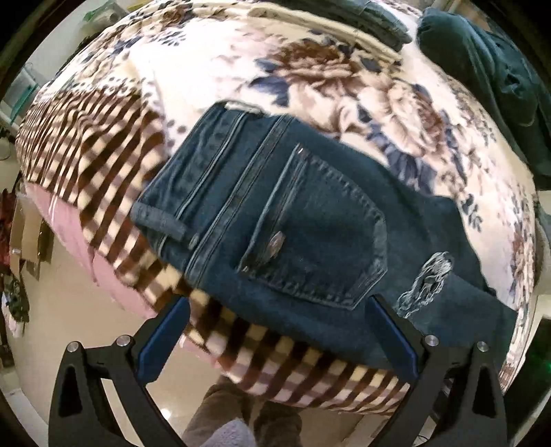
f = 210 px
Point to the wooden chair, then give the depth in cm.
Wooden chair not visible.
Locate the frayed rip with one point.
(x=425, y=284)
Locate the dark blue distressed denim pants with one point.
(x=292, y=220)
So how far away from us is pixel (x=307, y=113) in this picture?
21.8 cm.
